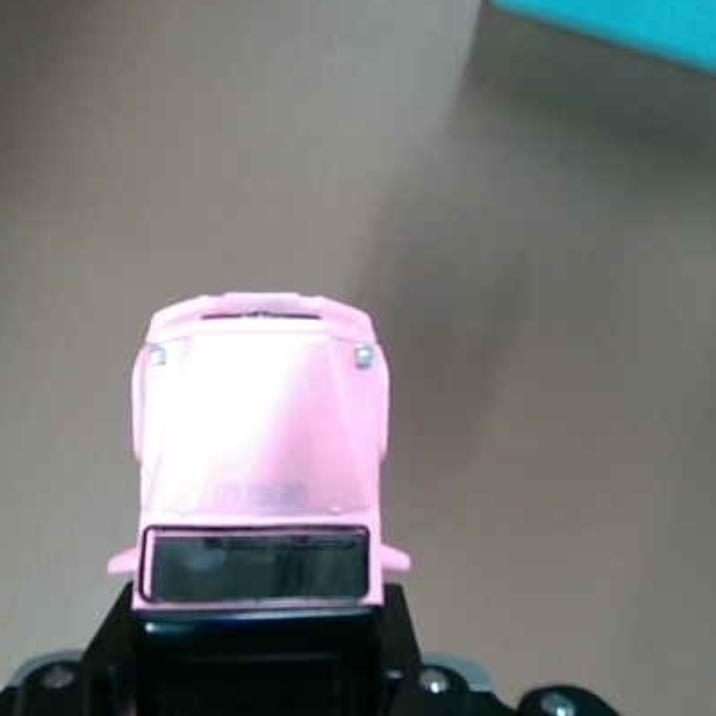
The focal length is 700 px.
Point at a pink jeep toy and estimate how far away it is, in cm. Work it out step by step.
Location: (259, 386)
Edge pixels: (259, 295), (259, 607)
Apparent size = 607 - 295 = 312 px
Physical size ≈ 6.0 cm
Distance = focal length · physical size / apparent size = 700 · 6.0 / 312 = 13.5 cm
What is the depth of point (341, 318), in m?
0.138
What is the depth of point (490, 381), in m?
0.380
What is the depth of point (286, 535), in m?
0.131
